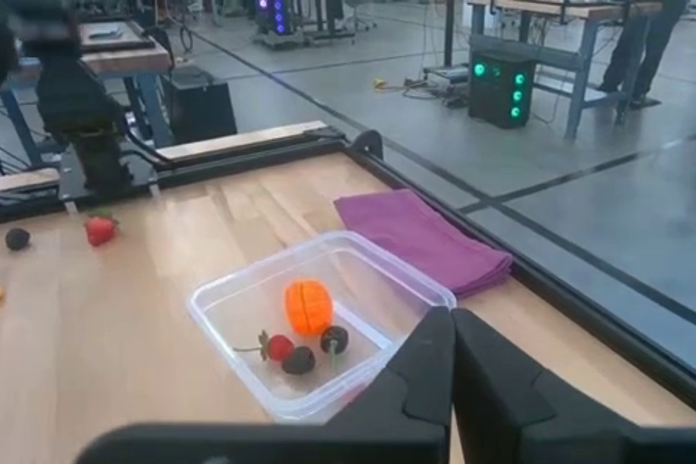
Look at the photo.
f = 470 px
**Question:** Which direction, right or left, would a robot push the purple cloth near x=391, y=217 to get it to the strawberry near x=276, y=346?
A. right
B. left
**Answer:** B

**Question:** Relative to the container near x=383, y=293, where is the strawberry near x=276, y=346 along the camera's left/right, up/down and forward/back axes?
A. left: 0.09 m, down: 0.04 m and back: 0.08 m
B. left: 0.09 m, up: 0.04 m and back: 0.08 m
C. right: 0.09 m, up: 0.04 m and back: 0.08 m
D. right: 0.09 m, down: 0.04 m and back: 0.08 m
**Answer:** A

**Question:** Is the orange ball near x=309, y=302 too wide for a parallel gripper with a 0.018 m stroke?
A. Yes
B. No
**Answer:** A

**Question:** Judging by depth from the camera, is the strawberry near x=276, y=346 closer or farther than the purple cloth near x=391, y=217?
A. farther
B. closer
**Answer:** B

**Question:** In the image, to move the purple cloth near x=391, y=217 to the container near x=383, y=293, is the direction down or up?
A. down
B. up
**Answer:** A

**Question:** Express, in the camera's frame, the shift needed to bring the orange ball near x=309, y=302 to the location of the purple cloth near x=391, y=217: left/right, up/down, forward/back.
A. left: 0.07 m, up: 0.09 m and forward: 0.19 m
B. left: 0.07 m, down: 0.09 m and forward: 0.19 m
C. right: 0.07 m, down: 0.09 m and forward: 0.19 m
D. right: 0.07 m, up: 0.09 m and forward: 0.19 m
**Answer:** D

